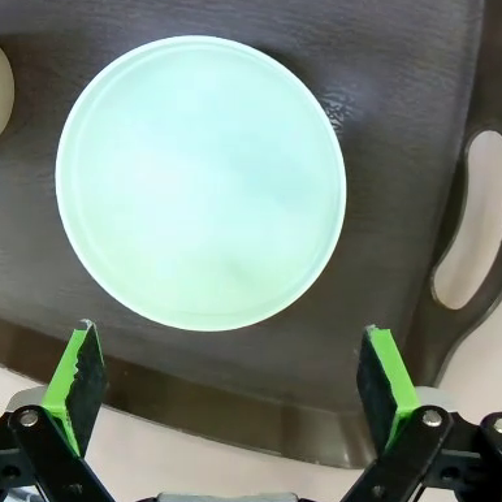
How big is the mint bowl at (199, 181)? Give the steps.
Physical size: about 11.5 cm
Edges: (200, 35), (200, 330)
Size in pixels = 330 - 35 = 295 px
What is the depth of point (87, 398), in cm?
11.6
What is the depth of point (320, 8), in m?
0.199
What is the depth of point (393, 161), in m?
0.209
